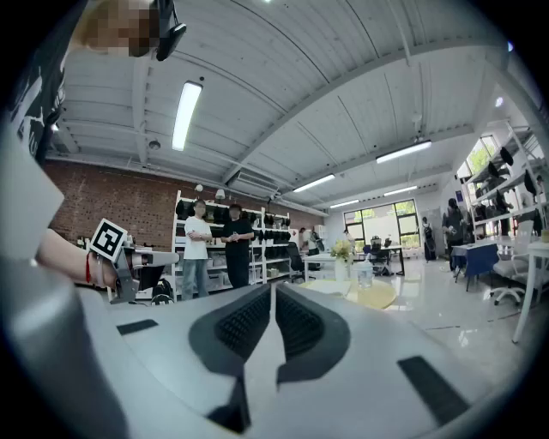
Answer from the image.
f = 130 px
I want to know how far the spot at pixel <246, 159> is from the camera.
About 2.45 m
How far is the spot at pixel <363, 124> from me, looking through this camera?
About 1.70 m
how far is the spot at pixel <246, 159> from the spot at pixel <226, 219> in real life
About 1.31 m
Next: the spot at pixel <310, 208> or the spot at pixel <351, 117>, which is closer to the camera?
The spot at pixel <351, 117>
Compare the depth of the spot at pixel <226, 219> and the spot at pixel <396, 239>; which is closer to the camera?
The spot at pixel <226, 219>
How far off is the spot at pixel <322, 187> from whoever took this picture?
About 4.30 m
